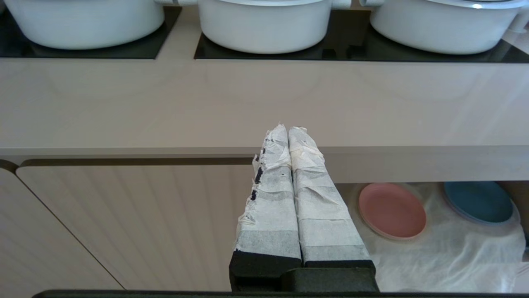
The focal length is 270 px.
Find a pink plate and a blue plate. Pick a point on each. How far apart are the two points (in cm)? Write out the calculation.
Pink plate: at (390, 207), depth ≈ 82.1 cm
Blue plate: at (480, 201), depth ≈ 82.6 cm
Gap across the image ≈ 28.4 cm
Depth gap = 82.6 − 82.1 = 0.5 cm
Straight-line distance = √(gap across the image² + depth gap²) = √(28.4² + 0.5²) = 28.4 cm
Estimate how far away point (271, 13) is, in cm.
52.9
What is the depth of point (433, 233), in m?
0.769
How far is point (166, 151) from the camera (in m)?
0.394
